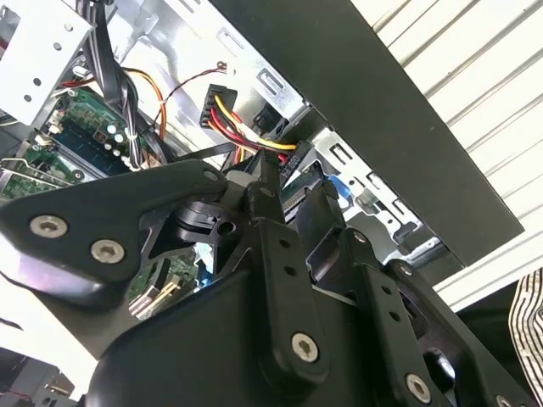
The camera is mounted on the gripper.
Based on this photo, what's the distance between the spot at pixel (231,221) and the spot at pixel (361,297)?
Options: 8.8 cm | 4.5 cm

4.5 cm

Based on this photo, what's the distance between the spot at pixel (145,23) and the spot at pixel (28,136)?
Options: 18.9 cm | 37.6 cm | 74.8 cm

18.9 cm

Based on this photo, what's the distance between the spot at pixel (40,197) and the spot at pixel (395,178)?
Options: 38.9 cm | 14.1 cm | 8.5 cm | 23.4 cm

14.1 cm

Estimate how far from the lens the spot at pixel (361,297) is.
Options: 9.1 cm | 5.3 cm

9.1 cm

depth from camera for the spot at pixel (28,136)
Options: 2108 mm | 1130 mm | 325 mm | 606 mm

325 mm

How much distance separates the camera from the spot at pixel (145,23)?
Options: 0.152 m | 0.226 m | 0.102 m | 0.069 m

0.226 m

